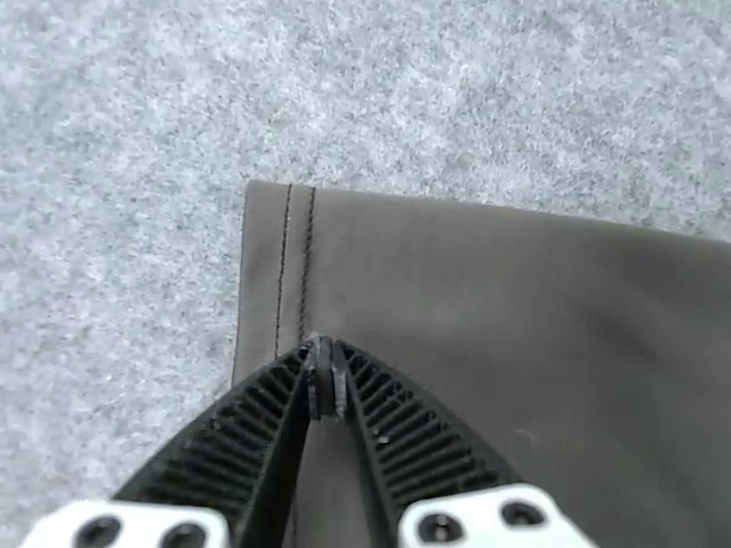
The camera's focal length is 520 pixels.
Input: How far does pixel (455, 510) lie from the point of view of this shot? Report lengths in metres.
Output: Depth: 0.073 m.
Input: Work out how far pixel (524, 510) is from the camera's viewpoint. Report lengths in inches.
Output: I'd say 3.0 in.
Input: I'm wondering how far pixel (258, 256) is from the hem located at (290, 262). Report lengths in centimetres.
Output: roughly 0.9 cm
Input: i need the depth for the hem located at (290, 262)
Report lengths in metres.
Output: That's 0.144 m.
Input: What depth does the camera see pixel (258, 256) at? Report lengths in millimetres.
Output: I'd say 146 mm.
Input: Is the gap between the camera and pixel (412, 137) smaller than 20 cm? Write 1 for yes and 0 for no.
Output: 1
